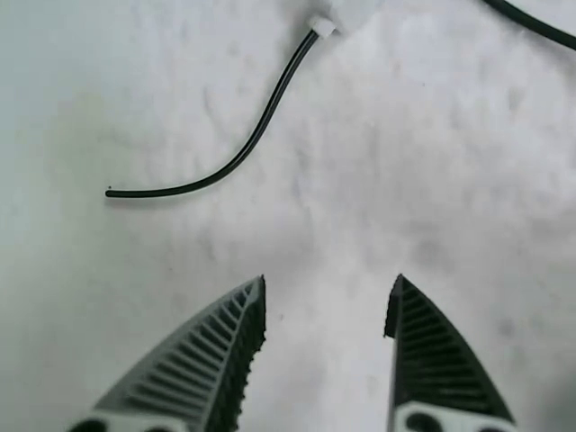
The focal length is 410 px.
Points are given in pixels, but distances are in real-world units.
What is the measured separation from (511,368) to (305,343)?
73 mm

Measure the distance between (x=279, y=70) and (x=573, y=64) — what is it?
0.348 feet

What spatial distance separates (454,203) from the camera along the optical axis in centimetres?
14.9

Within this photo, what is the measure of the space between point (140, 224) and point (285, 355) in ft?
0.252

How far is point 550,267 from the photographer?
0.145 metres

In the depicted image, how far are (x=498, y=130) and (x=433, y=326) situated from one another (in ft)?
0.286

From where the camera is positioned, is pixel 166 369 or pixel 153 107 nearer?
pixel 166 369

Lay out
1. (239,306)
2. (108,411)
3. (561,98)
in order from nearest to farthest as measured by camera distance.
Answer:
(108,411)
(239,306)
(561,98)

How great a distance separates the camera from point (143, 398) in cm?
8.1

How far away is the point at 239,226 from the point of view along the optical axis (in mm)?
160

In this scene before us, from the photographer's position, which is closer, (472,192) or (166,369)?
(166,369)

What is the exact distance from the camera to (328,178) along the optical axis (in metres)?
0.156

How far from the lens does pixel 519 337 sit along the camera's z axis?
0.478 feet

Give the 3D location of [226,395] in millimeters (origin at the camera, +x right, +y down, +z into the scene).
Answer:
(-11, 39, 88)

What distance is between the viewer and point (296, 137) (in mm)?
158

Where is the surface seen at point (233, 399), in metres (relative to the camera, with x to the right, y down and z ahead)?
(-0.010, 0.042, 0.092)

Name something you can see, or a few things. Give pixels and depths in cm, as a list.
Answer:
- loose black lead (242, 153): 15.8 cm

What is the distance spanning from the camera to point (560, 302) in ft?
0.474
